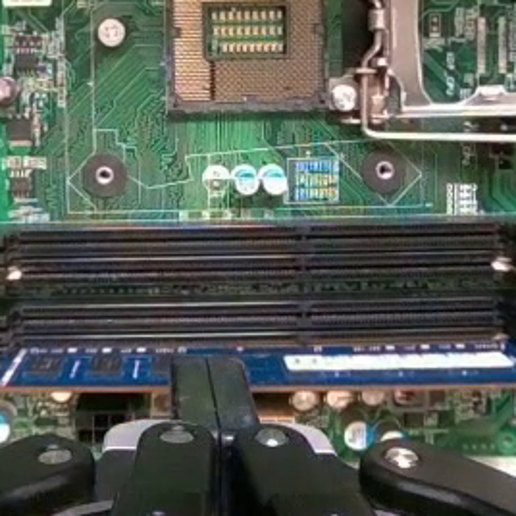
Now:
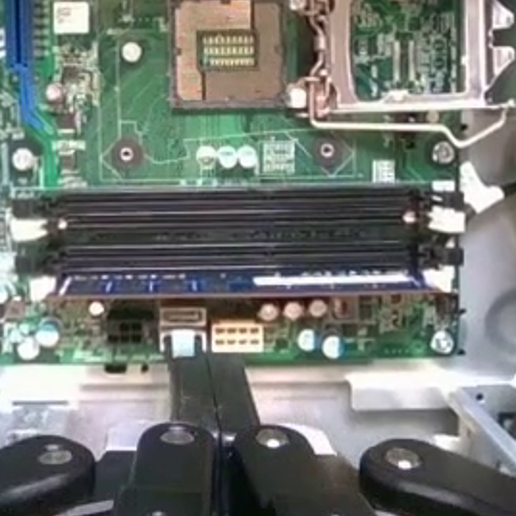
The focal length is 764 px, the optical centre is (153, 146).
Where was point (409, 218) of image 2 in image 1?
[500, 265]
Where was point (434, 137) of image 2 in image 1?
out of view
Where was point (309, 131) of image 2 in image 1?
[359, 144]
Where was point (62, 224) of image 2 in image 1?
[14, 274]
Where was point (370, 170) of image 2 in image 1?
[443, 197]
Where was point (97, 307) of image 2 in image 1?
[60, 394]
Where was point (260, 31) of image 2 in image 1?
[292, 4]
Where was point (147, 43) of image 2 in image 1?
[133, 20]
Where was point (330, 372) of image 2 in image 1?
hidden
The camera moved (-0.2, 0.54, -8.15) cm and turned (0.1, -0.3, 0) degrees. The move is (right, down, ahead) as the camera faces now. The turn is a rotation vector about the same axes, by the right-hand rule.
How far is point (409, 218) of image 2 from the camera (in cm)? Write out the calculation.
Match in image 1: (500, 265)
Lens distortion: small
Corrected for the turn = (500, 265) rotated by (-0.1, 0.3, 0) degrees = (505, 267)
Disparity in x = 505 - 409 = 96 px
Pixels from centre = 505 - 153 = 352 px
Depth = (focal length · move right - pixels from centre · move ahead) / disparity = (764 · (-0.2) - 352 · (-8.15)) / 96 = (-152.8 - (-2868.8)) / 96 = 2716 / 96 = 28.3 cm
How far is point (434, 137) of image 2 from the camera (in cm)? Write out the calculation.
Match in image 1: out of view, so can't triangulate
Depth by eye ≈ 28.4 cm
